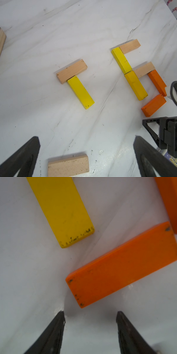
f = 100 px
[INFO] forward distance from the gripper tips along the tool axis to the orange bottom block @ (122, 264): 1.0 cm
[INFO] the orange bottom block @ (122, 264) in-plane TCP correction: right: 2.7 cm; up: 5.0 cm
